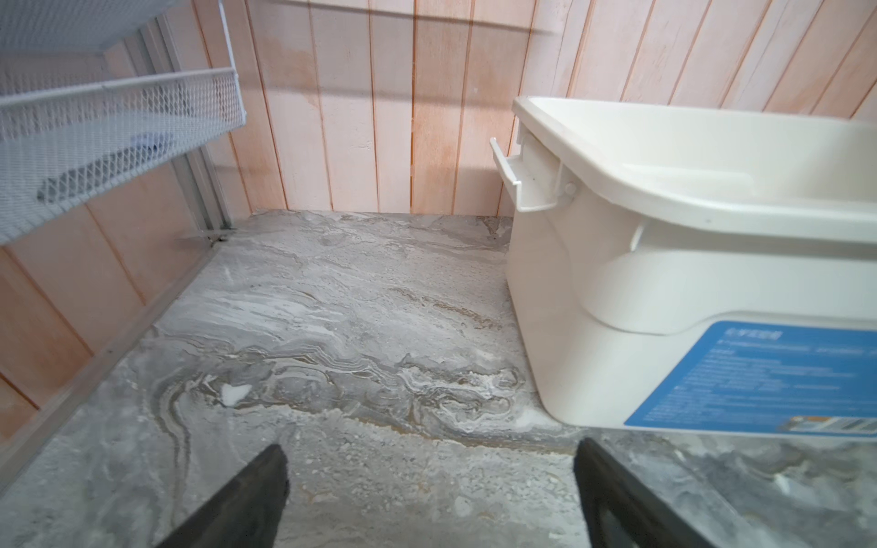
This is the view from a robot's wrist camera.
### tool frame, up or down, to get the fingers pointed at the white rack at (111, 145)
In the gripper's own frame, pointing straight at the white rack at (111, 145) requires the gripper to move up.

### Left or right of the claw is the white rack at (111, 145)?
Compared with the jaws, the white rack at (111, 145) is off to the left.

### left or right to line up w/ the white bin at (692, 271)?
To reach the white bin at (692, 271), the hand has to go right.

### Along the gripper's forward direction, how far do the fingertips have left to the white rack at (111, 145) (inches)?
Along the gripper's pointing direction, the white rack at (111, 145) lies ahead of the fingertips by 6.4 in.

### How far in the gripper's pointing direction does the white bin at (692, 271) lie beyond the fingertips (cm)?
Looking down the gripper's axis, the fingertips are behind the white bin at (692, 271) by 5.2 cm.

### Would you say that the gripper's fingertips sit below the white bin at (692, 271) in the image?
Yes.

